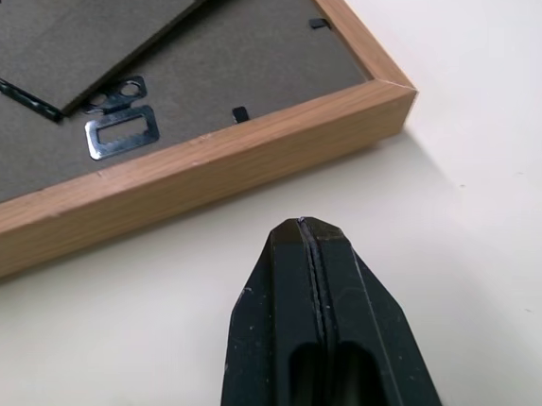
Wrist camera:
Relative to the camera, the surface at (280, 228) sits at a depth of 83 mm.
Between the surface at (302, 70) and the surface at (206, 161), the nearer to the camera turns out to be the surface at (206, 161).
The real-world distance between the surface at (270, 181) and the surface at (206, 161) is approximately 29 mm.
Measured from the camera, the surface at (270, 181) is 135 mm away.
